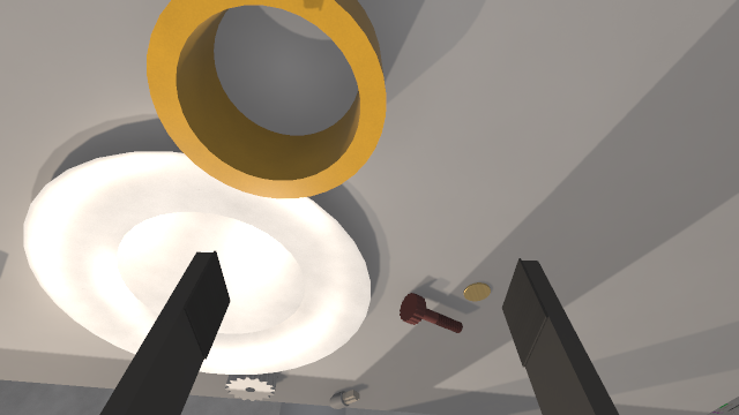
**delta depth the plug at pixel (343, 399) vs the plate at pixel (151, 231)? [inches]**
5.6

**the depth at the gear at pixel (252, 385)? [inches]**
14.5

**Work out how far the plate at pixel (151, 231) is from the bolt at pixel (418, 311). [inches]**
8.0

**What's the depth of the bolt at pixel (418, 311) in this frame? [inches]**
11.4

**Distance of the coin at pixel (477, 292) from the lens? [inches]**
12.0

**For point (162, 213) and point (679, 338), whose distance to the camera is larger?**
point (679, 338)

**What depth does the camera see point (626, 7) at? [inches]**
7.0

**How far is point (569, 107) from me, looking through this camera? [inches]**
8.2

